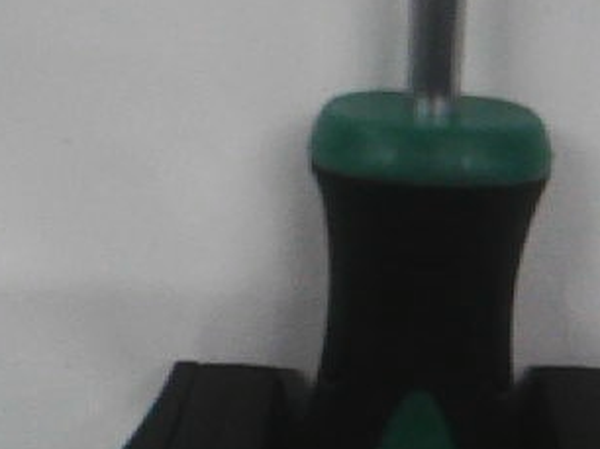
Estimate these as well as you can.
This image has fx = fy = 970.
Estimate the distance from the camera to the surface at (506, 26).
Around 4.0 in
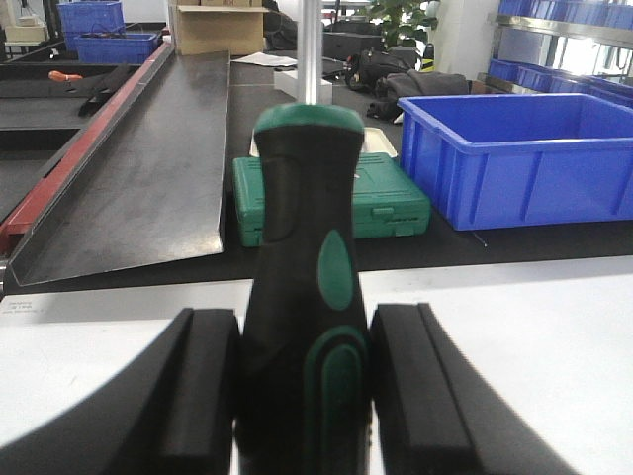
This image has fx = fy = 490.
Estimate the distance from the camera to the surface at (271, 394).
Around 4.0 in
